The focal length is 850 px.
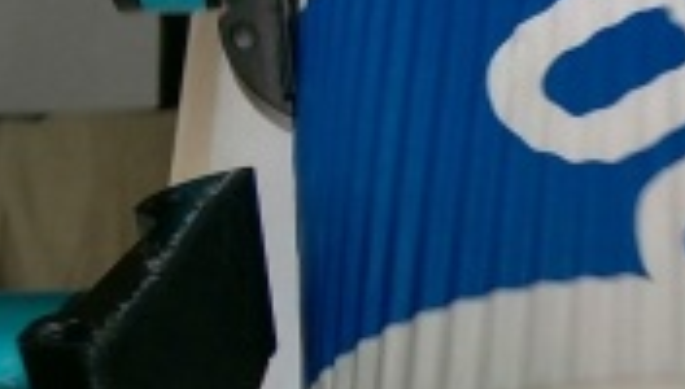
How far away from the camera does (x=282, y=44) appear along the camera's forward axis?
0.430ft

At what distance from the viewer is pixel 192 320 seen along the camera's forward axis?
88 mm

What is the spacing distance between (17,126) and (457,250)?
402 mm

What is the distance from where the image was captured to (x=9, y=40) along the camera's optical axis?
1211mm

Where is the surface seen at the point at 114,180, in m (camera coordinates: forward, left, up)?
(0.420, 0.102, 0.005)

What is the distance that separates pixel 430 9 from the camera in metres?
0.106

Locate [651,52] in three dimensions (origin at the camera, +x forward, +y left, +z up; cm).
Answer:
(9.8, -3.7, 1.7)

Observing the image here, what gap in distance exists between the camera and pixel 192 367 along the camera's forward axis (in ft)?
0.288

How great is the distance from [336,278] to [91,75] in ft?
3.693

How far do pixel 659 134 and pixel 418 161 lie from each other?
0.091 feet

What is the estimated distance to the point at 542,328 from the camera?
3.26 inches

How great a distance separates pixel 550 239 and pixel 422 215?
15 mm

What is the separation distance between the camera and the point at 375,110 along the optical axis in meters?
0.104

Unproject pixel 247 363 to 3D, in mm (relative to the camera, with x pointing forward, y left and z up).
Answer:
(102, 11, -20)

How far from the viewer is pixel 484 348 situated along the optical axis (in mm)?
84

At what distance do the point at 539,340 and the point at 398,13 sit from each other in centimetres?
4.7

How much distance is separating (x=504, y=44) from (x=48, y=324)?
0.057 meters

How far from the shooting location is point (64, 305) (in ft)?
0.268
